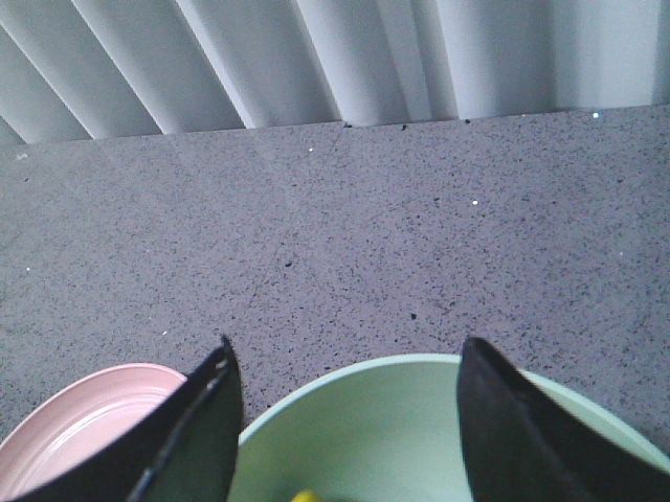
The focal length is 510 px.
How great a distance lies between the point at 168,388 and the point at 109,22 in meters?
0.435

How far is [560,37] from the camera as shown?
43.7 cm

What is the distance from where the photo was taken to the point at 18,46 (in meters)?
0.685

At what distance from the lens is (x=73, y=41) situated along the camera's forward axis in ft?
2.099

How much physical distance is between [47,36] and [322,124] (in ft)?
1.208

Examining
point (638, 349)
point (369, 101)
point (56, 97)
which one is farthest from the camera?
point (56, 97)

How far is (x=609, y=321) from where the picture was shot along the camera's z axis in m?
0.310

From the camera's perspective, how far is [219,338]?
0.407 m

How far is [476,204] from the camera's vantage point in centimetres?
41.4

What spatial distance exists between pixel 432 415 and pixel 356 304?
14.8cm

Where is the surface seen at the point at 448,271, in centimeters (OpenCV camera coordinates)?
(8.0, 2.3, 37.6)

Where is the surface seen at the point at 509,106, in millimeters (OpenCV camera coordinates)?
(162, -128, 490)

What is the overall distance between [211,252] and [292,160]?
137 millimetres

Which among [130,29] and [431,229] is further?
[130,29]

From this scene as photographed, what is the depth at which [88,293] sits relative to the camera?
51.0 cm

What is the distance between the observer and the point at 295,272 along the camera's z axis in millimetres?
431

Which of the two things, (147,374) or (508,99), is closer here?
(147,374)
